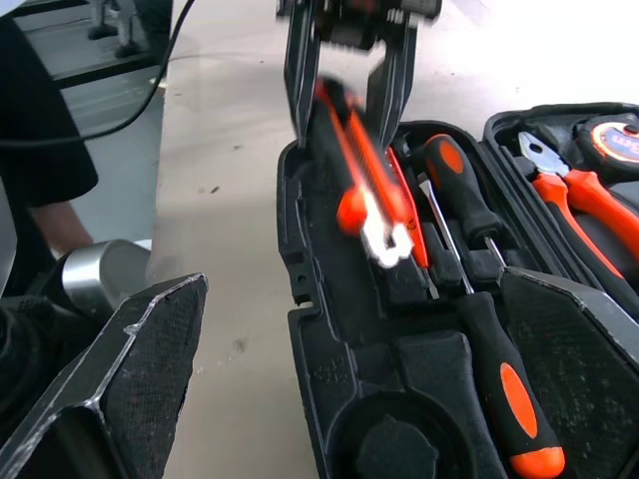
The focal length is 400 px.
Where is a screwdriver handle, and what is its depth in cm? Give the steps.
Location: (449, 167)
Opposite edges: (445, 200), (476, 180)
Apparent span = sqrt((476 - 445)^2 + (200 - 180)^2) = 37 px
Physical span: about 2.3 cm
Distance from the camera = focal length * physical span / apparent span = 400 * 2.3 / 37 = 24.9 cm
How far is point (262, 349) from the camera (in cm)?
21.1
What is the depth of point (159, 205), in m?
0.283
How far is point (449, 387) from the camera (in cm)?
17.6
